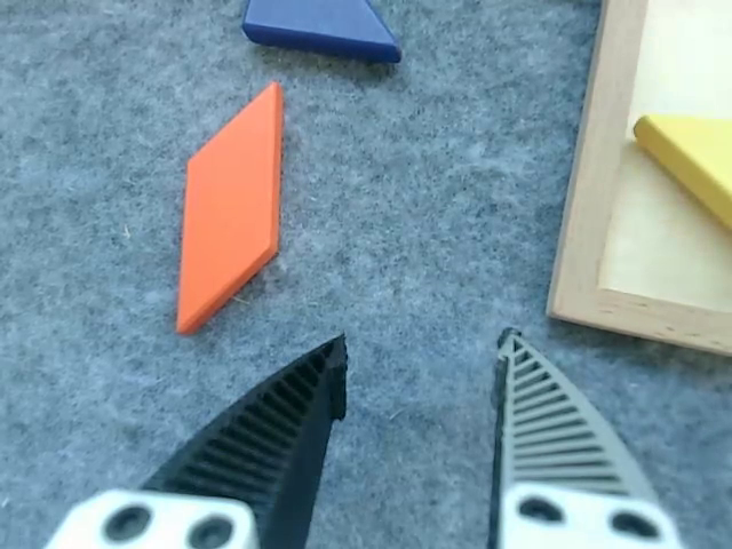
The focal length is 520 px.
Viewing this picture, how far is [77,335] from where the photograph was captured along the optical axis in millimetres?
148

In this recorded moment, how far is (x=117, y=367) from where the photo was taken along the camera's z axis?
14.5 centimetres

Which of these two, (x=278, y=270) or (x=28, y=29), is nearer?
(x=278, y=270)

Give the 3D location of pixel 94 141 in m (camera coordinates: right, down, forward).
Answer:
(-0.082, -0.040, 0.158)

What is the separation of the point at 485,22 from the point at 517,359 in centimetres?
9.8

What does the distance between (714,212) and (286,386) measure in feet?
0.36

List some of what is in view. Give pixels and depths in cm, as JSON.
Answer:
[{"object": "orange parallelogram", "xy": [229, 206], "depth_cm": 14.0}]

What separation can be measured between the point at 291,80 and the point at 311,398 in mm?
96

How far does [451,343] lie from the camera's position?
13.5cm

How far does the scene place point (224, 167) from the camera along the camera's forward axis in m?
0.14

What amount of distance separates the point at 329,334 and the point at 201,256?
4.0 cm

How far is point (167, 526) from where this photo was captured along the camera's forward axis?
6.9 centimetres

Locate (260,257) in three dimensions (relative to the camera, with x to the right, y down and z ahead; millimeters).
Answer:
(-28, -4, 137)

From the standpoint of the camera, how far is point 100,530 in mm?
69

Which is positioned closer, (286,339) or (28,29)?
(286,339)

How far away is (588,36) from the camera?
0.14m

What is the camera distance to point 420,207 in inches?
5.59
